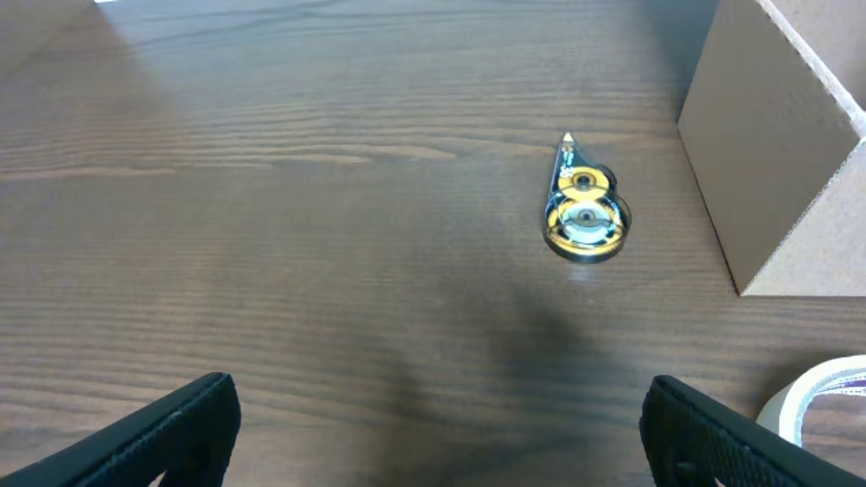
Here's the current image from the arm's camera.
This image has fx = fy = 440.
Is the tape roll at (834, 378) less than 35 centimeters from the gripper's fingertips?
1. No
2. Yes
-> 2
Compute the distance along the gripper's forward axis from the finger tips to the black correction-tape dispenser.
1. 33.8 centimeters
2. 15.7 centimeters
3. 23.0 centimeters
-> 2
Do you need to move left to be aligned with the black correction-tape dispenser?
1. Yes
2. No
-> 2
